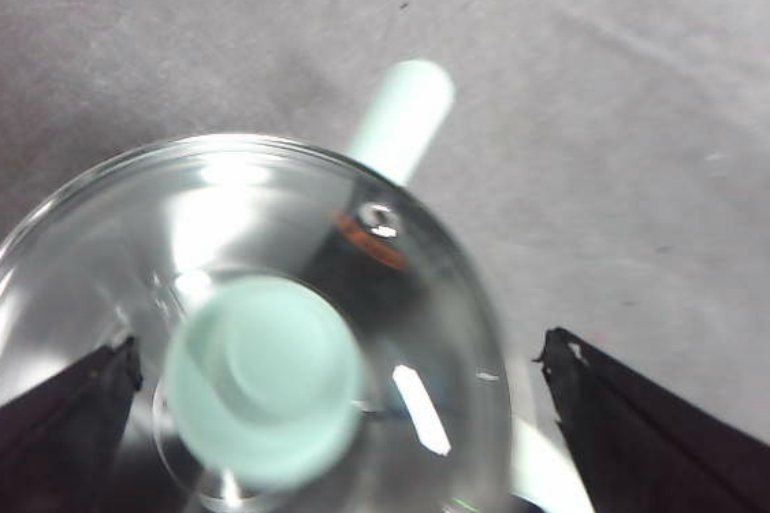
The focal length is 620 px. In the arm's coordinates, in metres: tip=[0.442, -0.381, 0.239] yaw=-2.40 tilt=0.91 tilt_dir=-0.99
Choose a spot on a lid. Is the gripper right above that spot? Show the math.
Lid: pixel (220, 242)
Where the gripper would land: (322, 388)
Gap right in the picture ~ -0.029 m
Gap up in the picture ~ 0.055 m
Picture right, in the arm's axes = (cos(yaw), sin(yaw)) = (cos(-2.40), sin(-2.40)) = (-0.737, -0.675)
Picture up, in the arm's axes = (-sin(yaw), cos(yaw)) = (0.675, -0.737)
Move = gap right * picture right + gap up * picture up = -0.029 * (-0.737, -0.675) + 0.055 * (0.675, -0.737) = (0.058, -0.021) m
New position = tip + move = (0.442, -0.381) + (0.058, -0.021) = (0.500, -0.402) m
Length of the move = sqrt(0.058**2 + (-0.021)**2) = 0.062 m
Lined up (within 0.02 m)? 0.062 >= 0.02, so no
